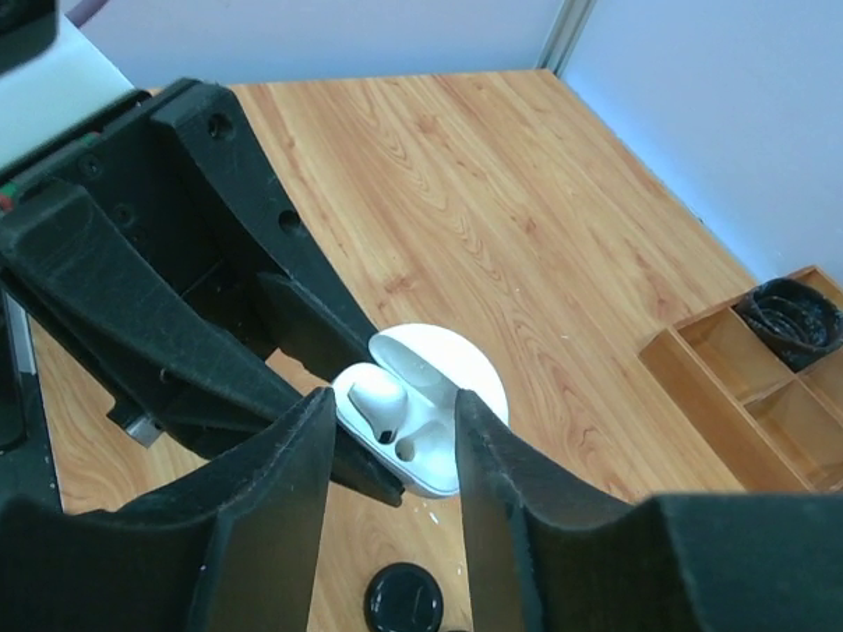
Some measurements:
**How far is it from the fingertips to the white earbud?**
About 0.6 centimetres.

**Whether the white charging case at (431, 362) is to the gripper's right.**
Yep.

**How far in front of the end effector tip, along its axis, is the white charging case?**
About 0.7 centimetres.

